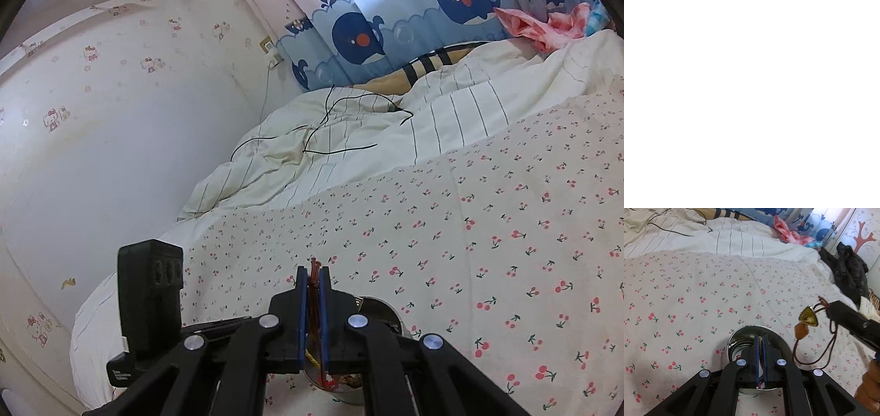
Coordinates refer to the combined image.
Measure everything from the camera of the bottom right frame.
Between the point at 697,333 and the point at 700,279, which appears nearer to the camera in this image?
the point at 697,333

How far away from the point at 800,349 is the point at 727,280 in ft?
0.77

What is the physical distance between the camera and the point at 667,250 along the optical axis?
0.26 m

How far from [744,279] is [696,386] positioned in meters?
0.29

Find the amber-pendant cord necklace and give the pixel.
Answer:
(808, 316)

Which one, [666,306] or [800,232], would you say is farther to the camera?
[800,232]

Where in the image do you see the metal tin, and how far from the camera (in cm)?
(757, 329), 18.1 cm

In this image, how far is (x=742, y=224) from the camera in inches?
23.77

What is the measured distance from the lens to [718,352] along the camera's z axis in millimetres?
171

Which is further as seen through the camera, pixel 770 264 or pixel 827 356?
pixel 770 264

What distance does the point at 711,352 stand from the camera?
16.6cm

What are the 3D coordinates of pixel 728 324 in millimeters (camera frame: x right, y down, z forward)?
(-42, 22, 215)

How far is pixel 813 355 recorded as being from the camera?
221 mm

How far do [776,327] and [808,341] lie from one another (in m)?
0.08

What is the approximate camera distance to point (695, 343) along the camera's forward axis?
0.535 feet

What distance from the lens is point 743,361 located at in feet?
0.27

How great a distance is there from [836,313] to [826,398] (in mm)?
75

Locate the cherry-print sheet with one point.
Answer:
[682,299]

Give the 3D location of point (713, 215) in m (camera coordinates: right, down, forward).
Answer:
(-0.267, -0.626, 0.557)

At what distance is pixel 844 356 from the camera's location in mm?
261
